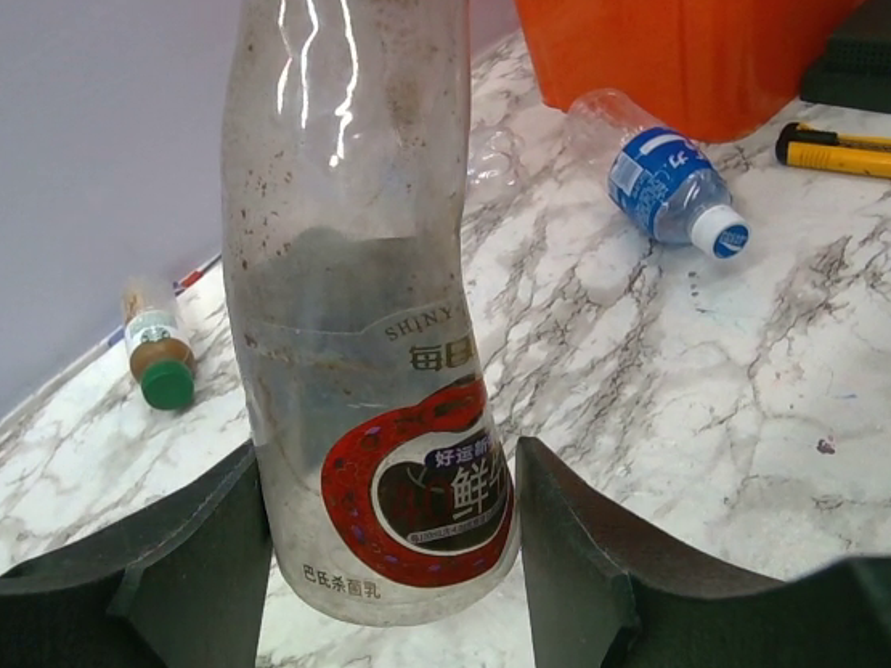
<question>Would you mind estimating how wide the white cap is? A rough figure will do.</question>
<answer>3cm</answer>
